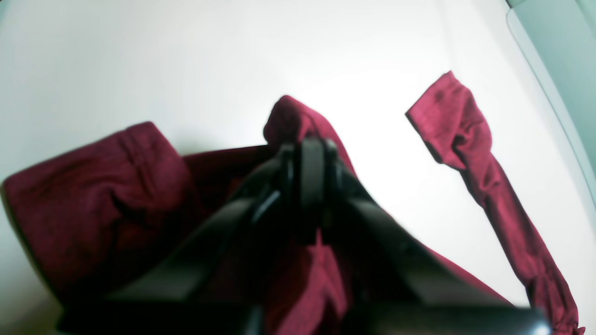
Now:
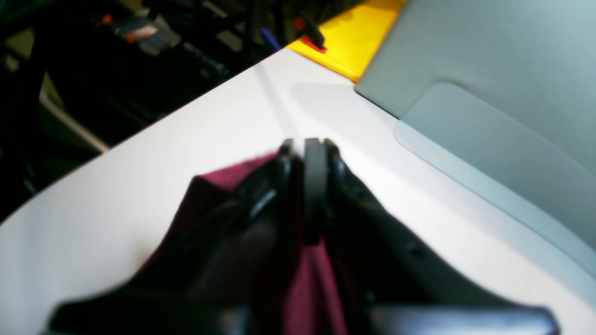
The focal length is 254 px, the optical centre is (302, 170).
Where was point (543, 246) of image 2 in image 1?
[581, 157]
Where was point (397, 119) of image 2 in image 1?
[508, 3]
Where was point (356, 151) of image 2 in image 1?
[475, 15]
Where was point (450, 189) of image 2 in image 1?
[534, 85]
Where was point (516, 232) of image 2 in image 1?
[567, 139]
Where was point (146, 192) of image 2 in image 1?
out of view
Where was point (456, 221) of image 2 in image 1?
[534, 110]
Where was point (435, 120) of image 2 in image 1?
[549, 13]
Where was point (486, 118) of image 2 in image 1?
out of view
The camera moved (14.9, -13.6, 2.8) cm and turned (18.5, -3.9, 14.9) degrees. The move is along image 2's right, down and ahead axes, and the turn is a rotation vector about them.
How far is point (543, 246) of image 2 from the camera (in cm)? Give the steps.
In image 1: (581, 157)
Lens distortion: too large to triangulate
Depth: about 38.8 cm
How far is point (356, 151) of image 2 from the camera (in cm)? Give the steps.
In image 1: (475, 15)
Lens distortion: small
With the camera's turn undone = (475, 15) rotated by (-18.5, 3.9, -14.9) degrees = (441, 72)
Parallax in x = 441 - 356 = 85 px
Pixels from centre = 441 - 302 = 139 px
Depth = (focal length * move right - pixels from centre * move ahead) / parallax = (254 * 14.9 - 139 * 2.8) / 85 = (3784.6 - 389.2) / 85 = 3395.4 / 85 = 39.9 cm
